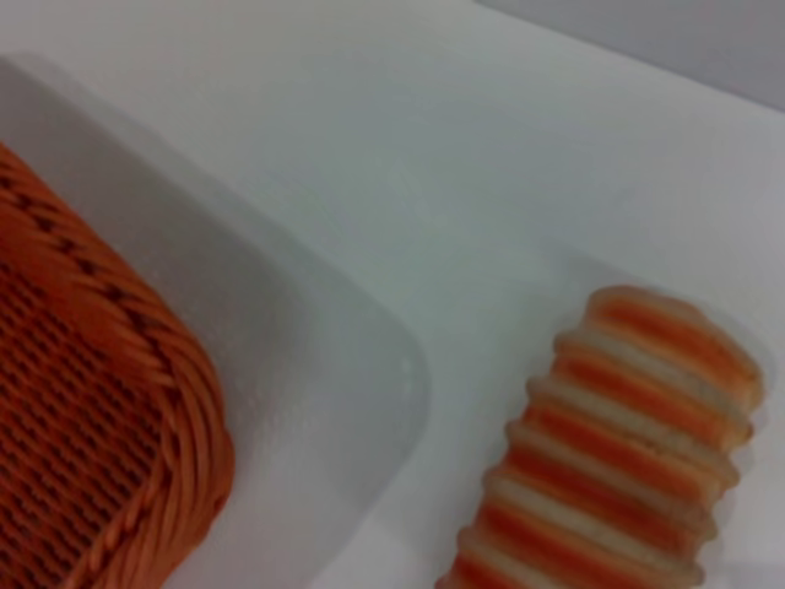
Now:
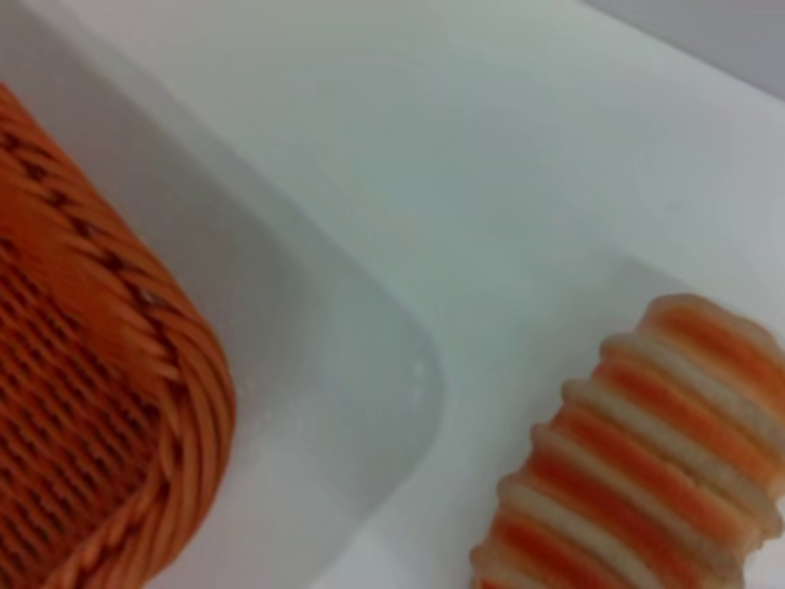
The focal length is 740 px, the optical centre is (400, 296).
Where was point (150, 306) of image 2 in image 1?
[146, 326]
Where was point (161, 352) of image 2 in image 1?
[158, 364]
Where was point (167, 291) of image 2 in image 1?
[159, 313]
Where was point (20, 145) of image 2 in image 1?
[32, 204]
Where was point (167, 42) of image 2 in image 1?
[161, 96]
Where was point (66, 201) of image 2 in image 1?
[74, 247]
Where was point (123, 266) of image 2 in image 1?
[122, 296]
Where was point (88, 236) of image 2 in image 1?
[93, 273]
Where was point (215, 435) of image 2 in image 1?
[206, 429]
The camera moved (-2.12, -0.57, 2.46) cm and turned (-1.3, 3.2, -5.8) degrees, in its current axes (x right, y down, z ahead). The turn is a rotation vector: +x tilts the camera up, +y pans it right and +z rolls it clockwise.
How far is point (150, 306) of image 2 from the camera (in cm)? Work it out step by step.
In image 1: (146, 326)
Lens distortion: small
With the camera's turn undone = (146, 326) rotated by (1.3, -3.2, 5.8) degrees = (98, 281)
Disparity in x = 98 − 150 = -52 px
Pixels from centre = 98 − 400 = -302 px
Depth = (focal length × move right − pixels from centre × move ahead) ÷ disparity = (740 × (-2.12) − (-302) × 2.46) ÷ (-52) = (-1568.8 − (-742.92)) ÷ (-52) = -825.88 ÷ (-52) = 15.9 cm
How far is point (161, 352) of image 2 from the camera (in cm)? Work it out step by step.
In image 1: (158, 364)
Lens distortion: small
With the camera's turn undone = (158, 364) rotated by (1.3, -3.2, 5.8) degrees = (107, 321)
Disparity in x = 107 − 161 = -54 px
Pixels from centre = 107 − 400 = -293 px
Depth = (focal length × move right − pixels from centre × move ahead) ÷ disparity = (740 × (-2.12) − (-293) × 2.46) ÷ (-54) = (-1568.8 − (-720.78)) ÷ (-54) = -848.02 ÷ (-54) = 15.7 cm
